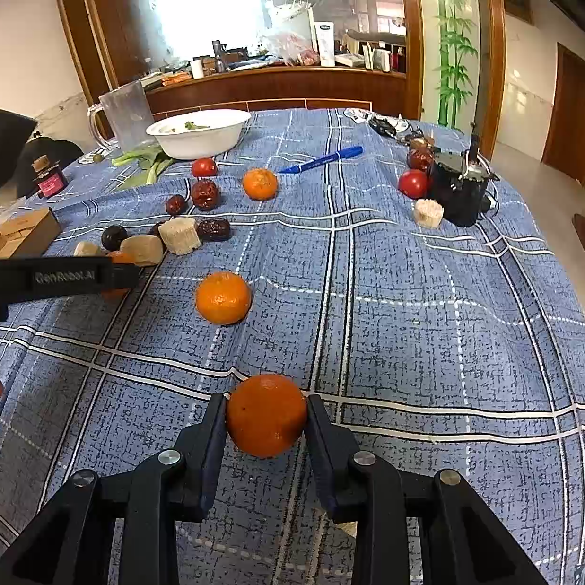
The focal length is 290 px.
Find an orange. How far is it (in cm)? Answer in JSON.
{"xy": [266, 417], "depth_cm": 9.8}
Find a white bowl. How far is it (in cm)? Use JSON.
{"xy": [184, 144], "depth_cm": 31.7}
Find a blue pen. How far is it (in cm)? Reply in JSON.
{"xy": [350, 152], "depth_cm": 30.7}
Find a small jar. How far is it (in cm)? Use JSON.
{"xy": [50, 178], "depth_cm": 39.9}
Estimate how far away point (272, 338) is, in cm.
17.0
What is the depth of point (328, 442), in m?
0.081
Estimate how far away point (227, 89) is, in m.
0.723
